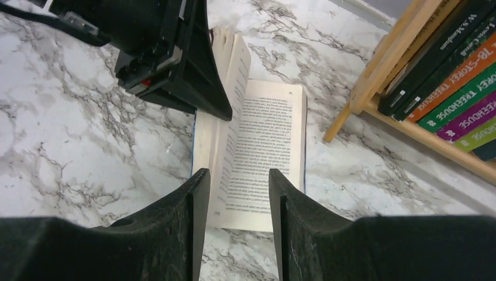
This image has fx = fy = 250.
Query: To center the gripper on the book located at 481,86, go left or right? Tell me briefly.
Result: Confirmed: right.
Query: How far should I advance the hand so its fingertips are level with the book located at 481,86, in cm? Tell me briefly.
Result: 12.0 cm more.
